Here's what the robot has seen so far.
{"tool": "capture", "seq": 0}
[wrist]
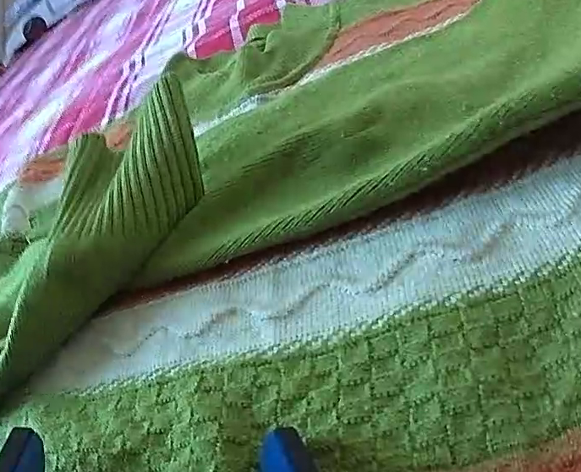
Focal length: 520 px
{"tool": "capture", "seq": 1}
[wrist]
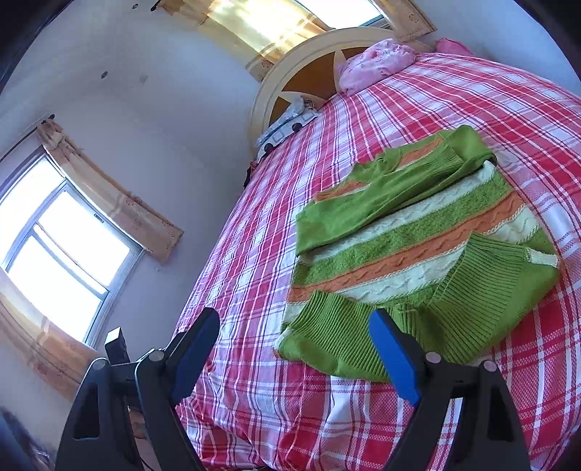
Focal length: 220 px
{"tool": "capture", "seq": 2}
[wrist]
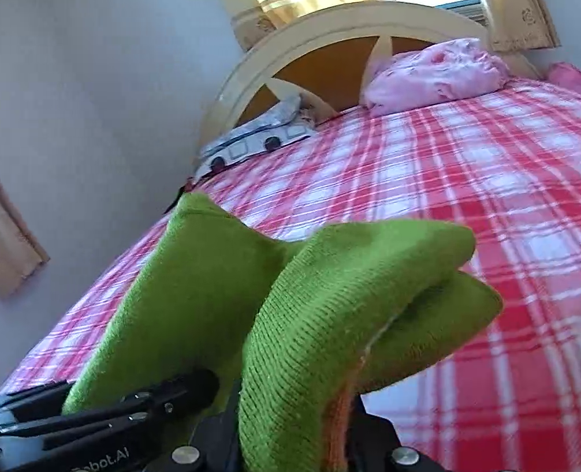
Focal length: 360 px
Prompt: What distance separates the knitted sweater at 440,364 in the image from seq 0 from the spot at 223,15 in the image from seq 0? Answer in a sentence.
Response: The estimated distance from the spot at 223,15 in the image from seq 0 to the knitted sweater at 440,364 in the image from seq 0 is 41.4 centimeters.

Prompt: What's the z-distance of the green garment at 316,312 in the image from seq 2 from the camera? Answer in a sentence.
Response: The camera's distance to the green garment at 316,312 in the image from seq 2 comes out to 8.9 centimeters.

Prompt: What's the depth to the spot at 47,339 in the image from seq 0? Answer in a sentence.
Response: Along the camera's viewing axis, the spot at 47,339 in the image from seq 0 is 19.4 centimeters out.

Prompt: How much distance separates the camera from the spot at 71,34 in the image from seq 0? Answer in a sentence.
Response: The camera's distance to the spot at 71,34 in the image from seq 0 comes out to 96.6 centimeters.

